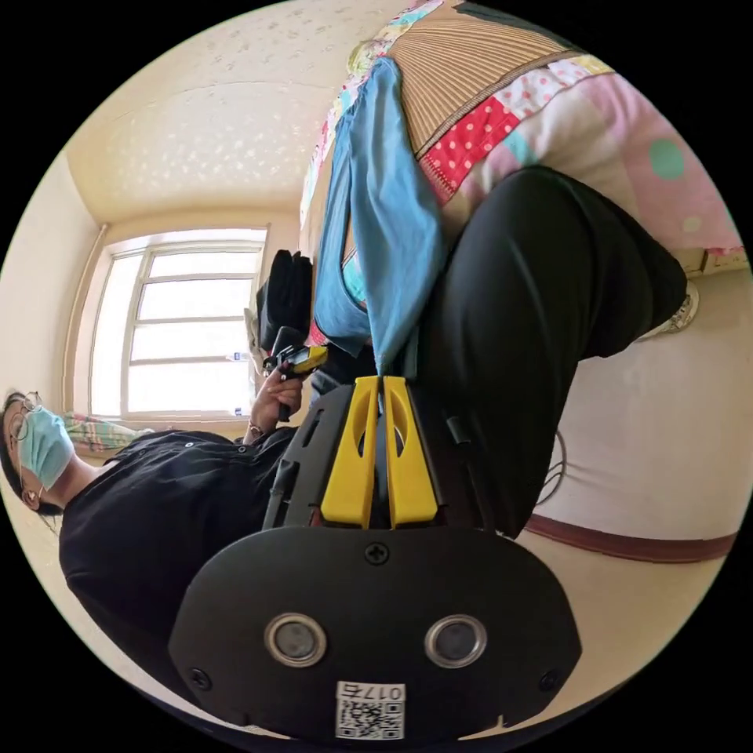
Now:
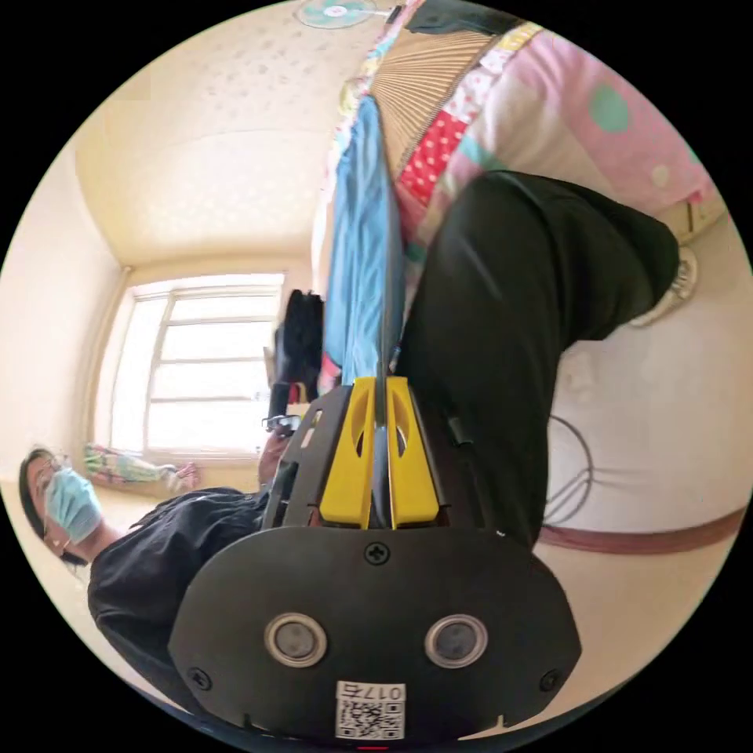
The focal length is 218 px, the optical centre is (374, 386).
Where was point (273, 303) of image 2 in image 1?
[255, 259]
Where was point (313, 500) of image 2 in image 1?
on the gripper
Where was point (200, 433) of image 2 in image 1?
[179, 397]
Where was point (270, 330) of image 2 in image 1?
[252, 289]
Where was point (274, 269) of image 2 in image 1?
[258, 224]
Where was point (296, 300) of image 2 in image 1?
[283, 262]
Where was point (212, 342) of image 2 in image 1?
[191, 301]
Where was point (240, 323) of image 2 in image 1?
[220, 280]
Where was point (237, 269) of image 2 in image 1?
[219, 223]
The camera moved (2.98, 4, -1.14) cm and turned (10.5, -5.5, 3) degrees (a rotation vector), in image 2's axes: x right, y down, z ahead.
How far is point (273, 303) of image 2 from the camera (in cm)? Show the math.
Match in image 1: (255, 259)
Lens distortion: too large to triangulate
Depth: about 228.2 cm
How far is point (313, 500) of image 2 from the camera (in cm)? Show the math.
Match in image 1: it moves with the camera, so can't triangulate
Depth: about 6.1 cm
